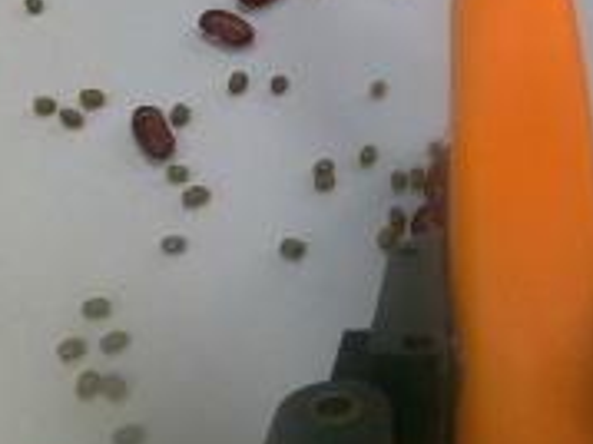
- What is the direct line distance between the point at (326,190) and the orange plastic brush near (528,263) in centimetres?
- 10.1 cm.
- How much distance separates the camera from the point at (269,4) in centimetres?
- 21.2 cm.
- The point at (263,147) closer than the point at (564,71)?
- No.
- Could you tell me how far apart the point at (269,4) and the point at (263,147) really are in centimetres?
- 5.0 cm.
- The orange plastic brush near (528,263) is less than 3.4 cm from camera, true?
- No.
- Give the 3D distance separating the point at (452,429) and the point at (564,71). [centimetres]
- 4.6 cm.
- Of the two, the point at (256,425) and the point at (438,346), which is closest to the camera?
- The point at (438,346).
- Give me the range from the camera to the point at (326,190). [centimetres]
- 17.9 cm.
